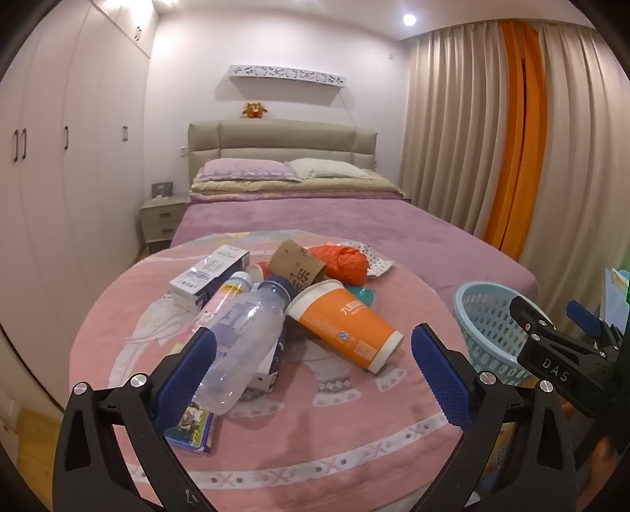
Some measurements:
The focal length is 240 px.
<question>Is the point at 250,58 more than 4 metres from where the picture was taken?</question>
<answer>No.</answer>
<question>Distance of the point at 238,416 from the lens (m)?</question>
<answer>0.18</answer>
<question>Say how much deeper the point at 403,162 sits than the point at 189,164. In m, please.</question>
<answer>0.81</answer>
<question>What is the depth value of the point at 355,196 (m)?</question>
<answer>1.82</answer>
